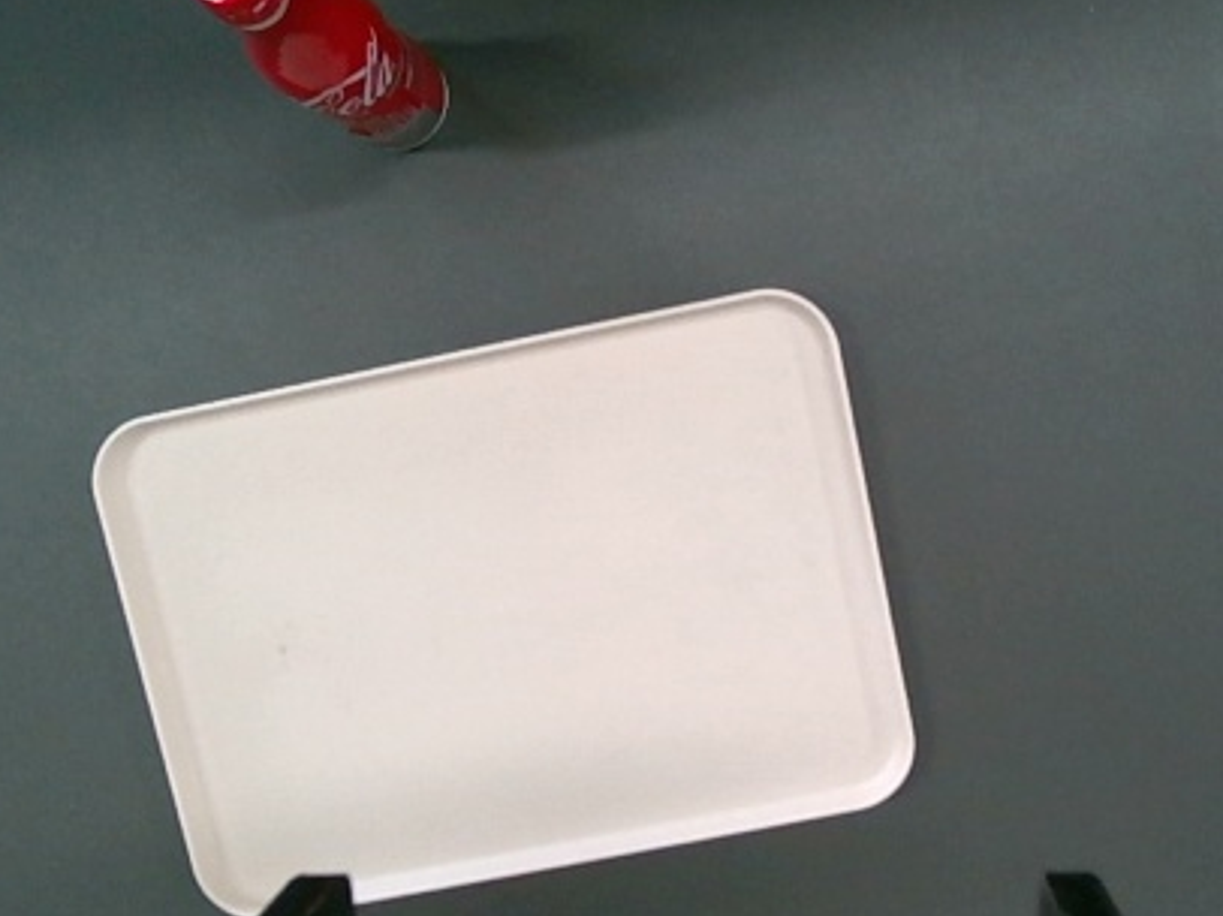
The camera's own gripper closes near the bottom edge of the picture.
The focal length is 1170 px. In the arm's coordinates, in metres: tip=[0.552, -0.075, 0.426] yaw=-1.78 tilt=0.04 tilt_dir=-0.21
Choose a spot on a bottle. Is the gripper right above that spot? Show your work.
Bottle: pixel (317, 40)
Where the gripper would land: (743, 526)
Gap right in the image ~ -0.155 m
Gap up in the image ~ 0.203 m
Image right, in the arm's axes = (cos(yaw), sin(yaw)) = (cos(-1.78), sin(-1.78)) = (-0.208, -0.978)
Image up, in the arm's axes = (-sin(yaw), cos(yaw)) = (0.978, -0.208)
Move = gap right * image right + gap up * image up = -0.155 * (-0.208, -0.978) + 0.203 * (0.978, -0.208) = (0.231, 0.109) m
Target = tip + move = (0.552, -0.075) + (0.231, 0.109) = (0.783, 0.034) m
Length of the move = sqrt(0.231**2 + 0.109**2) = 0.255 m
Lined up (within 0.02 m)? 0.255 >= 0.02, so no
